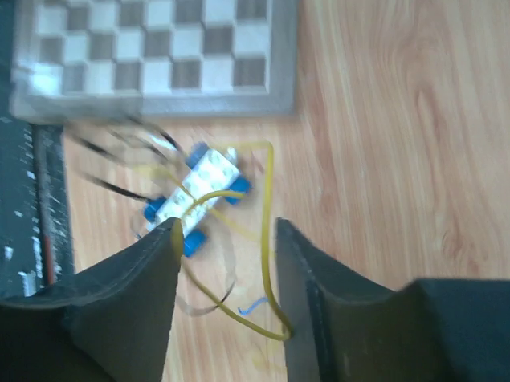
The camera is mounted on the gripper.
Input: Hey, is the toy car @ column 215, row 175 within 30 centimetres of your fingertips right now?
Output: Yes
